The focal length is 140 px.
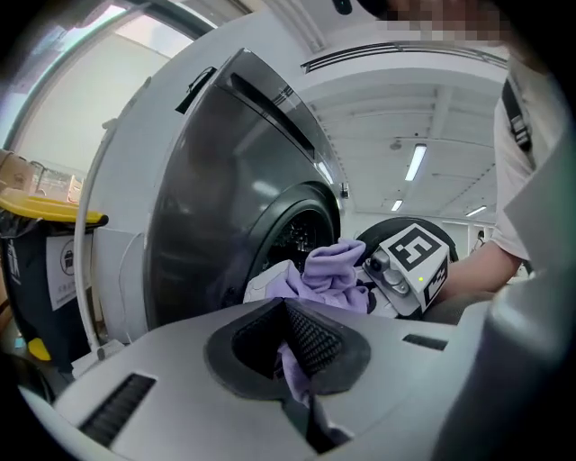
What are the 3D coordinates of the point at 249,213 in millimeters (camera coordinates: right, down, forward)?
(-40, -21, 146)

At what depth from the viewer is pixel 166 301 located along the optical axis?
84 millimetres

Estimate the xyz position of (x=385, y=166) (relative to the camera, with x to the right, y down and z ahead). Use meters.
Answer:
(2.419, -1.629, 2.726)

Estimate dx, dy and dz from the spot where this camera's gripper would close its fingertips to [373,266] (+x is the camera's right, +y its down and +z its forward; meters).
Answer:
(0.114, -0.006, 0.061)

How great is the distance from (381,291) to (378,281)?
0.047ft

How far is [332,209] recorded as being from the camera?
38.1cm

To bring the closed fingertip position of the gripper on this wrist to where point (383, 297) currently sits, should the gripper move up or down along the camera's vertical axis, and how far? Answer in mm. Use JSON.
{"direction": "down", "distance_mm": 29}

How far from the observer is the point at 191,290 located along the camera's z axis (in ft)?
0.335

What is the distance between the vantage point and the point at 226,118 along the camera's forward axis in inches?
4.13

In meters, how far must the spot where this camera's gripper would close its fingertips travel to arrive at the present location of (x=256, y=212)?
0.097

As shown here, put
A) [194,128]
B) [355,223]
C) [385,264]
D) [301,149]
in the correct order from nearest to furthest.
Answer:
1. [194,128]
2. [385,264]
3. [301,149]
4. [355,223]

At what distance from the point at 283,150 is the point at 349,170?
402.6cm

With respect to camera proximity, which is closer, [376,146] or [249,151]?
[249,151]

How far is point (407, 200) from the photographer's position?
155.16 inches

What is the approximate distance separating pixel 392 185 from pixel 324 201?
452.5 centimetres

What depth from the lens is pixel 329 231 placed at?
16.32 inches

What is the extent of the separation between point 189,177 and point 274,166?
10.0 centimetres

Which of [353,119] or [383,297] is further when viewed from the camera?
[353,119]

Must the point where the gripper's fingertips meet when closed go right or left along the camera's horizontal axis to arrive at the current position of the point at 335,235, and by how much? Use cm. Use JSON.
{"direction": "right", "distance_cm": 15.6}

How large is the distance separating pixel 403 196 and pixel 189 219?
18.510ft

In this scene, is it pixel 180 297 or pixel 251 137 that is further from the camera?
pixel 251 137

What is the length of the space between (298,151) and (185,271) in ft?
0.686

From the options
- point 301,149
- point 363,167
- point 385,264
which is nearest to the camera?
point 385,264

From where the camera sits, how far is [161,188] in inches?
3.12

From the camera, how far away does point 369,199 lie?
15.536ft

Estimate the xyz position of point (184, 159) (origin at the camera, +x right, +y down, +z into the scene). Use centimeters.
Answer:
(-8.3, -5.9, 8.8)

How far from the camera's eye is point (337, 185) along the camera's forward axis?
1.292ft
